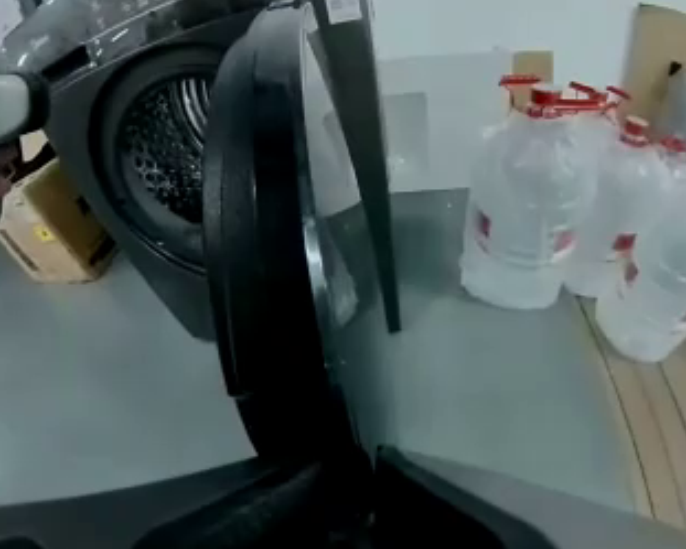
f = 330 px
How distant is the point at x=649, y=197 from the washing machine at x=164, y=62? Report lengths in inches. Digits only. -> 41.2
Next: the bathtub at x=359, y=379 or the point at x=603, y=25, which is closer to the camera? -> not in view
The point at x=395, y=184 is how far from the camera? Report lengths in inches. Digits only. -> 50.5
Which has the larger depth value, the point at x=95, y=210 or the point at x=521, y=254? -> point at x=521, y=254
